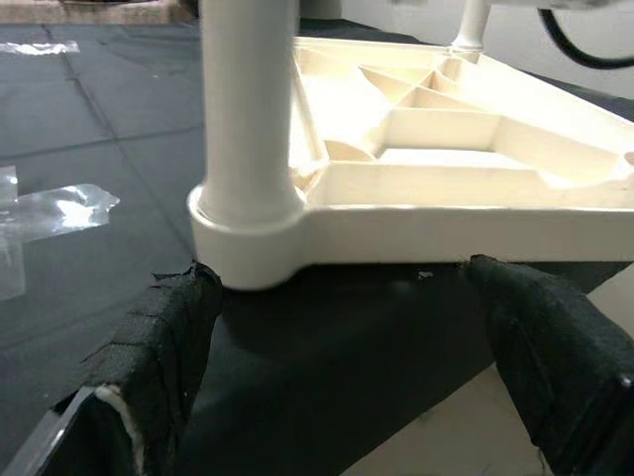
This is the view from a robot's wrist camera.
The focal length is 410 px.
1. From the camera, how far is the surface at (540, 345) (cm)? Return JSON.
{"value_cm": 7.4}
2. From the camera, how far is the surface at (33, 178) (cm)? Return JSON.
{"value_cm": 29.0}
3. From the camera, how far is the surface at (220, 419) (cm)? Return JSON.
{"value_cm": 15.7}
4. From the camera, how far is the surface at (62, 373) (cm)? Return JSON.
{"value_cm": 16.6}
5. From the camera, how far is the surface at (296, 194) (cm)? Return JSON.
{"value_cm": 17.6}
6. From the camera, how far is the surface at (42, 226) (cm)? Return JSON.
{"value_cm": 24.6}
